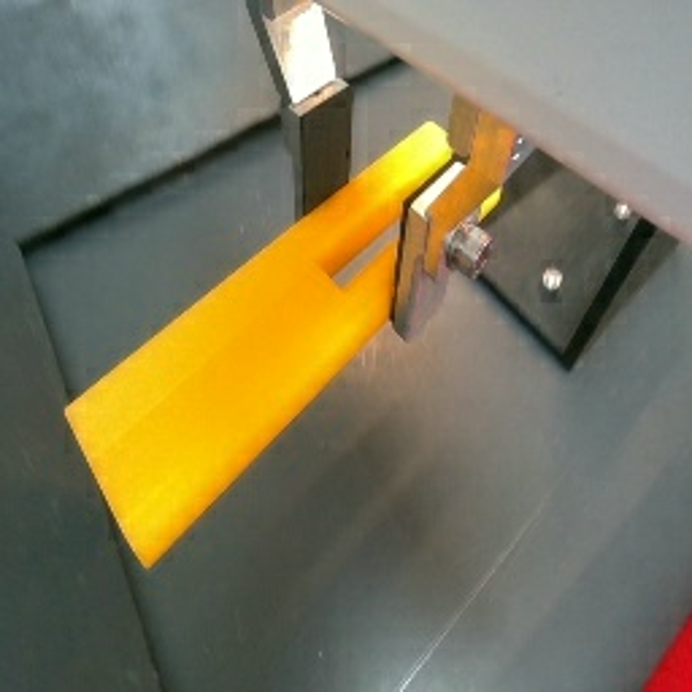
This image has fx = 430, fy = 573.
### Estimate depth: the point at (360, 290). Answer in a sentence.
The z-distance from the camera to the point at (360, 290) is 13.2 centimetres.

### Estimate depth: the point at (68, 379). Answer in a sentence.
The z-distance from the camera to the point at (68, 379) is 20.7 centimetres.

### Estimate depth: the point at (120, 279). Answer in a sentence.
The z-distance from the camera to the point at (120, 279) is 23.8 centimetres.

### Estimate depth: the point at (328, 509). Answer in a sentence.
The z-distance from the camera to the point at (328, 509) is 18.1 centimetres.

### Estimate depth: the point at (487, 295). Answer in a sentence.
The z-distance from the camera to the point at (487, 295) is 24.0 centimetres.

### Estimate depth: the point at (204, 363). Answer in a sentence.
The z-distance from the camera to the point at (204, 363) is 11.3 centimetres.

